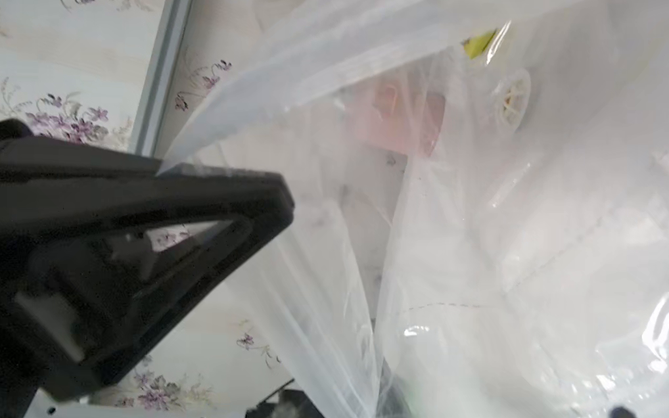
measured depth of pixel <650, 413>: 0.163m
measured depth of pixel <236, 238>: 0.153m
measured depth of pixel <30, 158>: 0.147m
measured depth of pixel <244, 371>: 0.788m
measured depth of pixel <158, 74>: 0.718m
measured depth of pixel <6, 349>: 0.155m
pixel <236, 238> to pixel <244, 371> straight line: 0.684m
